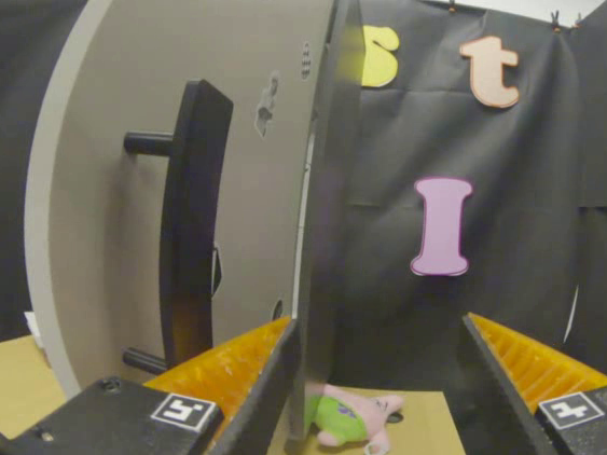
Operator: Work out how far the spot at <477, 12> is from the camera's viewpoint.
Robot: 802 millimeters
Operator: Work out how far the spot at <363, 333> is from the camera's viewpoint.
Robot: 959 millimeters
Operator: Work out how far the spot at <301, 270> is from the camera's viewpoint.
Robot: 460 millimeters
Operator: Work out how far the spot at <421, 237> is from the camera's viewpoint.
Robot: 907 millimeters
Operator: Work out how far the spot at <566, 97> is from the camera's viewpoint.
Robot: 730 millimeters
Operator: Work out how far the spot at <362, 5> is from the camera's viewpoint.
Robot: 895 millimeters
